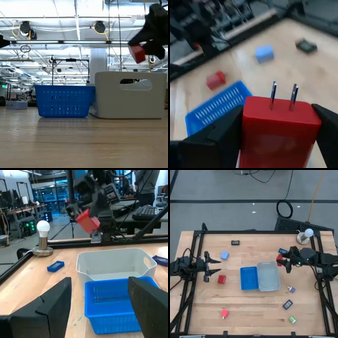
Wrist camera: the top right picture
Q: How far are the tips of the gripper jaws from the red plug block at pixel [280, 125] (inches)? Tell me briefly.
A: The distance separating the red plug block at pixel [280, 125] from the fingertips is 1.1 inches.
